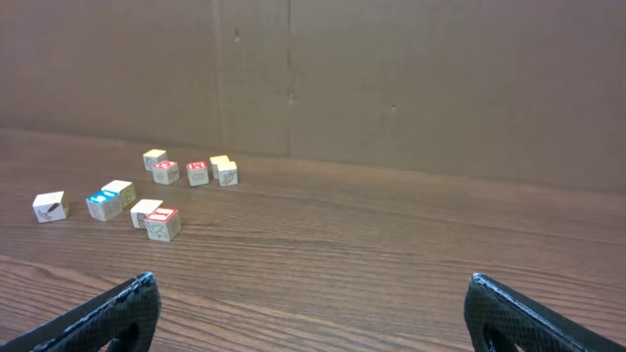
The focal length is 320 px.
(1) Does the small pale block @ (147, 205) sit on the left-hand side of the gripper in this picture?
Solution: Yes.
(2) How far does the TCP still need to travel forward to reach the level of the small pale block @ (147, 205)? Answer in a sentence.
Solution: In the pointing direction, the distance still to close between the jaws and the small pale block @ (147, 205) is 293 millimeters.
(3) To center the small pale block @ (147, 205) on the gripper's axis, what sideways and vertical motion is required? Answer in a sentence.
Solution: The alignment correction needed for the small pale block @ (147, 205) in the gripper's frame is 219 millimeters left and 141 millimeters down.
